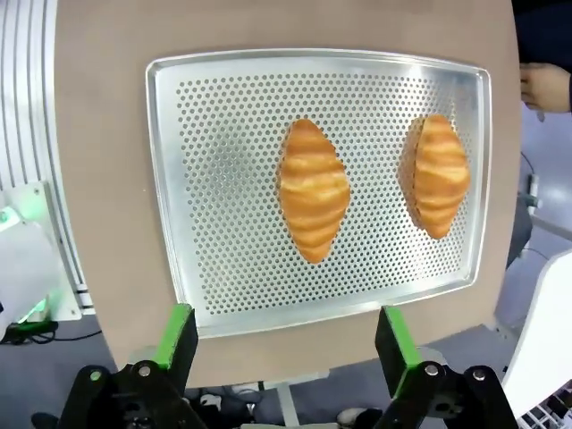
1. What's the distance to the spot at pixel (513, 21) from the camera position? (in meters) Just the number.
0.323
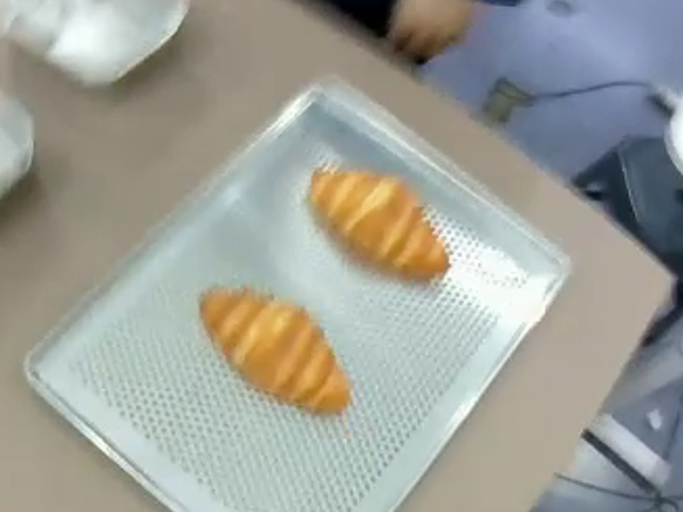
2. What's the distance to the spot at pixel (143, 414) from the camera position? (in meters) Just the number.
0.586
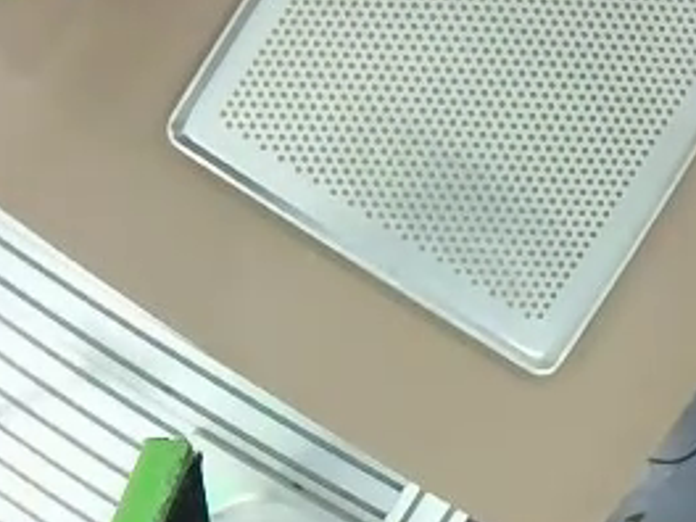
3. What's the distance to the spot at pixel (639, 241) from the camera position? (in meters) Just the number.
0.605
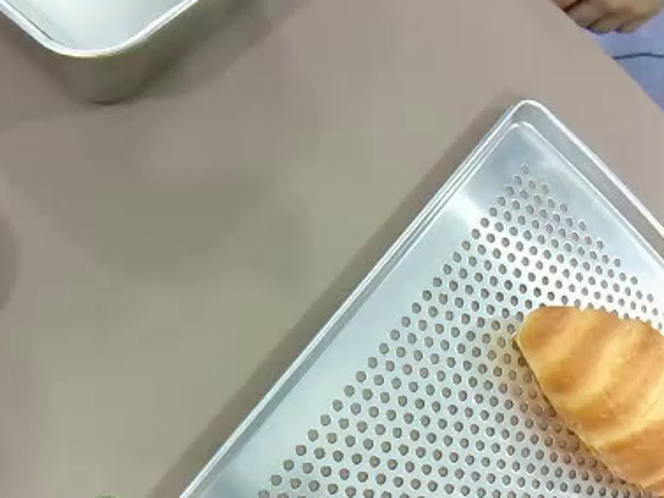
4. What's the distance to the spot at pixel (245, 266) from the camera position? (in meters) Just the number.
0.270
